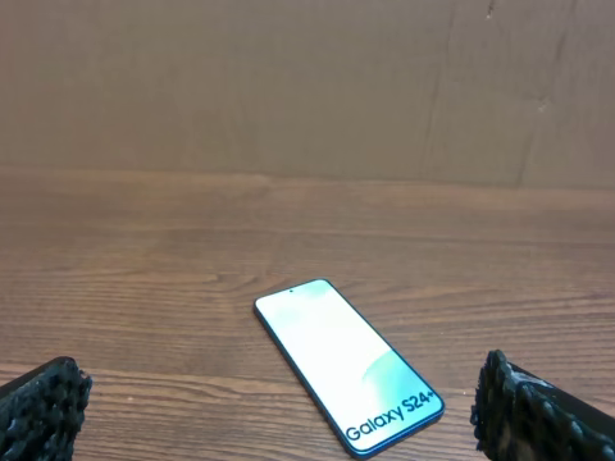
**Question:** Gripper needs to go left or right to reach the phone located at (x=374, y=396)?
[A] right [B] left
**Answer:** A

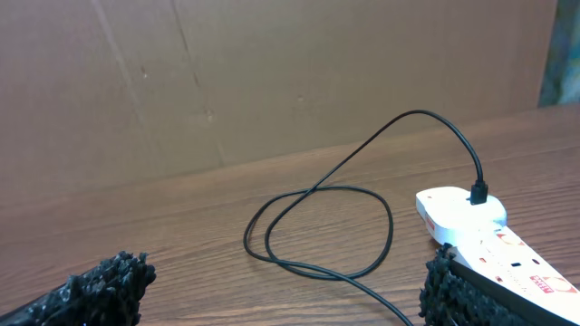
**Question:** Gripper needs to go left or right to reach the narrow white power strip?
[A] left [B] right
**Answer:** B

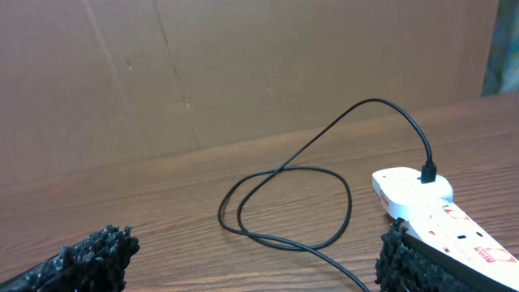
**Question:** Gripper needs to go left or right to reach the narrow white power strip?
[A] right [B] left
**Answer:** A

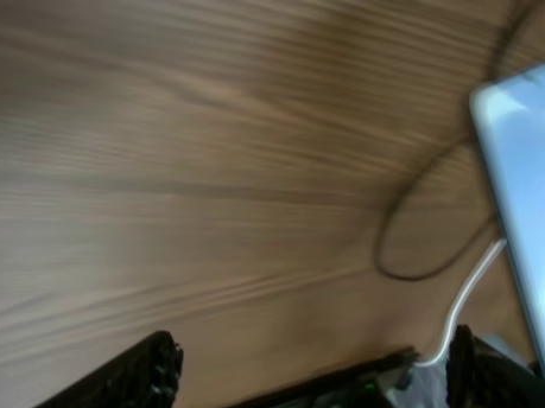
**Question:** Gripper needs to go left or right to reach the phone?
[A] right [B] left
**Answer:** A

